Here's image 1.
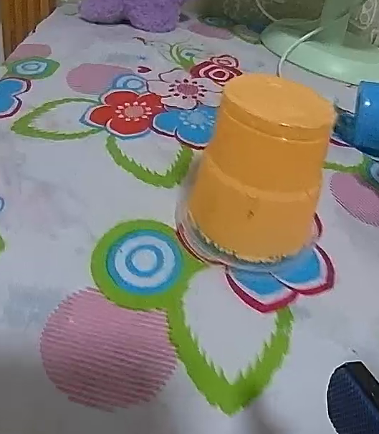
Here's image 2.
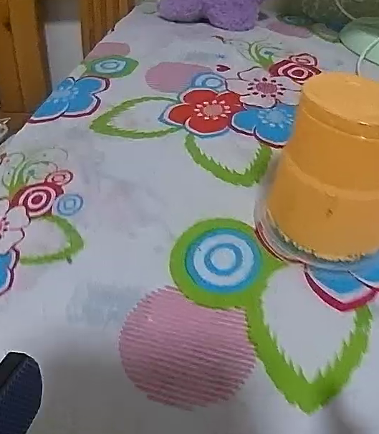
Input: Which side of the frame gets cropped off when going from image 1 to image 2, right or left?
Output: right
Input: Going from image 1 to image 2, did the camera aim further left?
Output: yes
